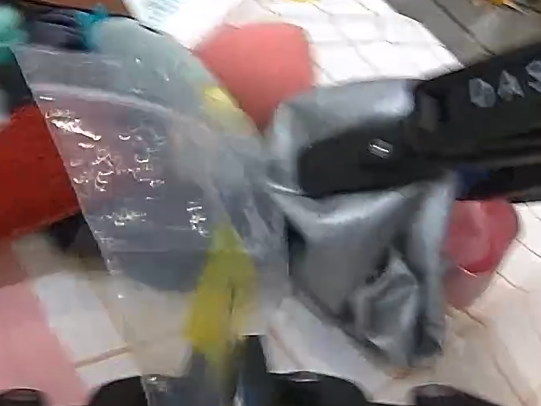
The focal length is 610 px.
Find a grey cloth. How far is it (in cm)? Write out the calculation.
Pixel: (368, 264)
Edges: (290, 245), (451, 205)
Size in the image = √((451 − 290)² + (245 − 205)²) = 166 px
Actual size ≈ 5.4 cm
Distance from the camera = focal length × actual size ÷ size in the image = 610 × 5.4 ÷ 166 = 19.8 cm
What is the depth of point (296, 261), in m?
0.198
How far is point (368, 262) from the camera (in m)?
0.193
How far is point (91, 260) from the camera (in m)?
0.175
